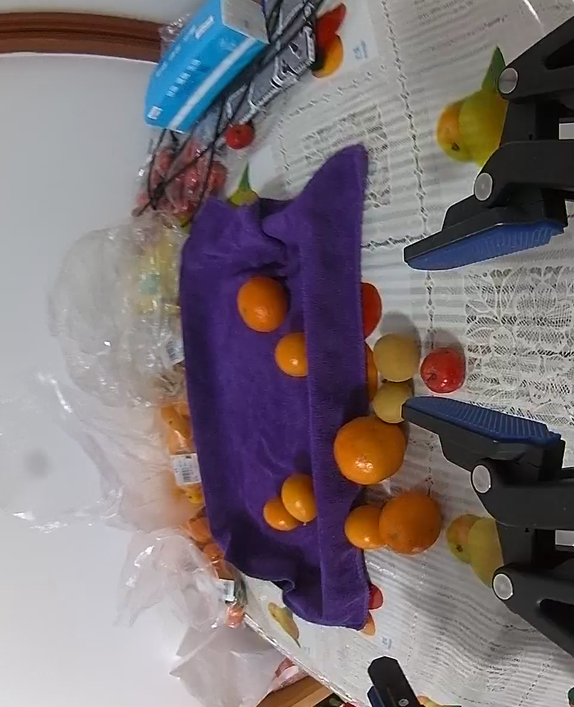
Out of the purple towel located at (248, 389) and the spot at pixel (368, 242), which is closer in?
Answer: the spot at pixel (368, 242)
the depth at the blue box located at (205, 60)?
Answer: roughly 25.6 cm
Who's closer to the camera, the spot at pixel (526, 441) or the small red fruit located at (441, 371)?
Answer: the spot at pixel (526, 441)
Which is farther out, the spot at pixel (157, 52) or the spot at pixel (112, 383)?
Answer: the spot at pixel (157, 52)
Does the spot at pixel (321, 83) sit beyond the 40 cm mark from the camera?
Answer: nope
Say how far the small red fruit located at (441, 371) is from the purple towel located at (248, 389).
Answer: roughly 21.2 cm
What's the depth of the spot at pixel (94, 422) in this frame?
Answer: roughly 35.4 cm
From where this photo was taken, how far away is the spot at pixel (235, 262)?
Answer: roughly 32.9 cm
